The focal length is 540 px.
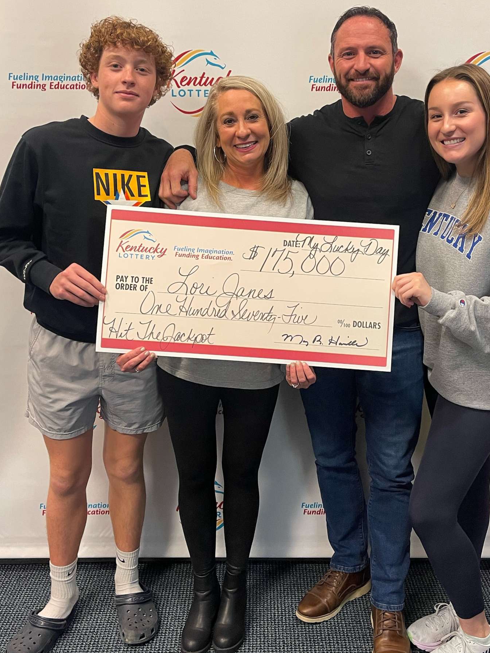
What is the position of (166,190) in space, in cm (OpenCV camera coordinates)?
(-23, -40, 154)

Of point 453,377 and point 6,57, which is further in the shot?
point 6,57

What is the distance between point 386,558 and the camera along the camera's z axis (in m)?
1.78

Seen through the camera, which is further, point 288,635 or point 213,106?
point 288,635

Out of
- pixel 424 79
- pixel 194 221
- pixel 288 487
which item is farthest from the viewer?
pixel 288 487

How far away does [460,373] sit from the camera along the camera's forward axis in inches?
57.2

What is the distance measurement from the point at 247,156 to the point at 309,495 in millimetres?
1374

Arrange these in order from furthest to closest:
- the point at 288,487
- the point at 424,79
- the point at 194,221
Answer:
the point at 288,487, the point at 424,79, the point at 194,221

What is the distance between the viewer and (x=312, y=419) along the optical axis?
5.91 ft

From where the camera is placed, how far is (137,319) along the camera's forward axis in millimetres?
1492

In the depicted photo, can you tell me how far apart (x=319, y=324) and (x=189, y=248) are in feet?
1.35

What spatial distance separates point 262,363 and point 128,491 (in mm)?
679

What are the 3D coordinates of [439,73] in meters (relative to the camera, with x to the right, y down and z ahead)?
(0.51, -0.67, 1.33)

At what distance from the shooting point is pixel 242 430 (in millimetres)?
1640

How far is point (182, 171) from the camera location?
1537 mm

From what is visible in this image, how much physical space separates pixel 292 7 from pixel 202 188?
30.6 inches

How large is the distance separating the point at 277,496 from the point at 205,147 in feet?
4.54

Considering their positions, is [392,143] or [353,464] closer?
[392,143]

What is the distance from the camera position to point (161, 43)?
4.98 ft

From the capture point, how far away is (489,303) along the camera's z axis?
4.21 feet

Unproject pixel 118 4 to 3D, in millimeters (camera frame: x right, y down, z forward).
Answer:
(-434, -1104, 1765)

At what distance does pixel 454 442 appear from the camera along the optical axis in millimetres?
1487

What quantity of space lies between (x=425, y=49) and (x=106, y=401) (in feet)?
5.24
